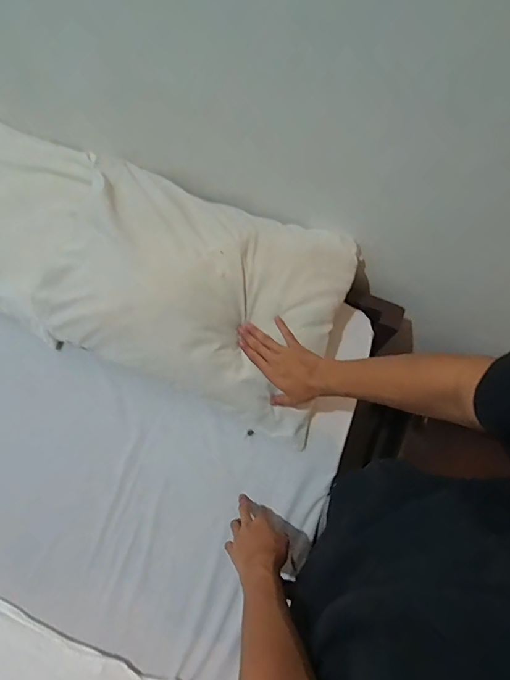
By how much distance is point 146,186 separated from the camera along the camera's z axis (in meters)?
0.783

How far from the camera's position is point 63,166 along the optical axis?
2.790 feet

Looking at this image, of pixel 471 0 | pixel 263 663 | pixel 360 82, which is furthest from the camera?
pixel 360 82

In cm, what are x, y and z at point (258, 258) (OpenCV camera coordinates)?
(0.6, -15.3, 76.6)

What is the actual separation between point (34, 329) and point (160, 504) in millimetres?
449

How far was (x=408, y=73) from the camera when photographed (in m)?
0.393

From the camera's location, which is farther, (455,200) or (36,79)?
(36,79)

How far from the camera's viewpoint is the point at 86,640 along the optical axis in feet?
2.321

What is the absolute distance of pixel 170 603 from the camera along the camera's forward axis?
0.756 meters

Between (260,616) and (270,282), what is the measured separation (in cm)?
52.5

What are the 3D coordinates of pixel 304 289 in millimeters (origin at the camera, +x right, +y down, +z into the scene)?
(94, -97, 777)

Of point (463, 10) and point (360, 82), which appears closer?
point (463, 10)

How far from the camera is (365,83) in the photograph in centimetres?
43.6

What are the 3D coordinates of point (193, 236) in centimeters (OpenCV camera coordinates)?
(-11.4, -19.1, 75.2)

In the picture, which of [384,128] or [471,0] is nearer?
[471,0]

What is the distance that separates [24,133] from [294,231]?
0.634 metres

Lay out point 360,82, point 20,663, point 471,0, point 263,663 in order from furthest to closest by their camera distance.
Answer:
point 20,663 → point 360,82 → point 263,663 → point 471,0

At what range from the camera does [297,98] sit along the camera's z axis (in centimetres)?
50.4

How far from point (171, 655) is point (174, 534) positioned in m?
0.194

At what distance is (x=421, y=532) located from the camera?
35.8 cm

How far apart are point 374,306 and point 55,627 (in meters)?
0.863

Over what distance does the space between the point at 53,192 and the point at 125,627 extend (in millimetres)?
840

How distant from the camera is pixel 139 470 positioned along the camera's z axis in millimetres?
834
